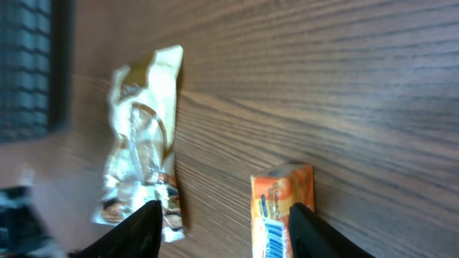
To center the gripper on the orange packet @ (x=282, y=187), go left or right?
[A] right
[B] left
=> [A] right
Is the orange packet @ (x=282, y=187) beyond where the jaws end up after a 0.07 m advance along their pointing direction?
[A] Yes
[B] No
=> [B] No
